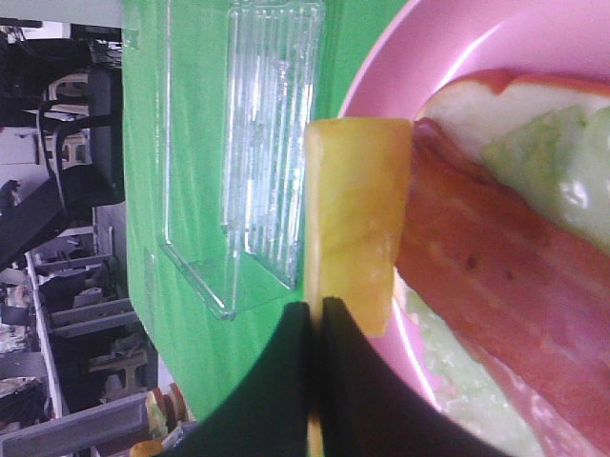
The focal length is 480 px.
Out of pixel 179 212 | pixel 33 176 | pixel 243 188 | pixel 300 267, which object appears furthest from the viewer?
pixel 33 176

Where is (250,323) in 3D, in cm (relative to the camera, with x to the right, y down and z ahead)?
(-4.1, 8.4, 35.6)

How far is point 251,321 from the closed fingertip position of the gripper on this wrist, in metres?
0.242

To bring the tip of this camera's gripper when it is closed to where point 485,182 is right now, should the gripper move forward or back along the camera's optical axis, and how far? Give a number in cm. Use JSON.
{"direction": "forward", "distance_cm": 2.0}

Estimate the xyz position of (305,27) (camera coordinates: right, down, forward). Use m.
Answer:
(0.000, -0.100, 0.261)

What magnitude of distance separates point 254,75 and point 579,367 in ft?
0.833

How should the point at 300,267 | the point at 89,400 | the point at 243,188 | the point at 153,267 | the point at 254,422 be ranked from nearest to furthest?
1. the point at 254,422
2. the point at 300,267
3. the point at 243,188
4. the point at 153,267
5. the point at 89,400

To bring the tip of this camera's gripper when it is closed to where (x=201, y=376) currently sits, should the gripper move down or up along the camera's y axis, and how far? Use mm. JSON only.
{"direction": "down", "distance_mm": 127}

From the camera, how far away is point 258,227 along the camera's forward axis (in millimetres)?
327

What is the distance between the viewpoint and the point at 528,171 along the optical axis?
13.1cm

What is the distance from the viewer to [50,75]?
3.343 metres

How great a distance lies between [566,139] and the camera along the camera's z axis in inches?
4.89

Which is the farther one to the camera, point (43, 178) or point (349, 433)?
point (43, 178)

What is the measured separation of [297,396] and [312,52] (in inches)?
8.48

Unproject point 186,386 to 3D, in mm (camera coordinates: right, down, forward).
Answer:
(-124, 183, 501)

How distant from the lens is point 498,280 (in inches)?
5.35

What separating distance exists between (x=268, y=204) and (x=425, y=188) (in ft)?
0.560

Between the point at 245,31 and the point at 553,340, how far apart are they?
0.887ft

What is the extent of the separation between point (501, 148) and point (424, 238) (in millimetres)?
37

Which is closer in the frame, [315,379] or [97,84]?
[315,379]

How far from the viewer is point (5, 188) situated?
4508 millimetres

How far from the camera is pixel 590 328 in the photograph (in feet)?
0.390

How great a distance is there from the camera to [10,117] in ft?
10.834

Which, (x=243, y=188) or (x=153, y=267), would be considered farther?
(x=153, y=267)

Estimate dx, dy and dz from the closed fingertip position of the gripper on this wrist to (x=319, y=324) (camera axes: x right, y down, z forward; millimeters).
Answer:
(3, -5, -11)

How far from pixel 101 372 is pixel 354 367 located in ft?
12.403

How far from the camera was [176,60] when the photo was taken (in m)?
0.438
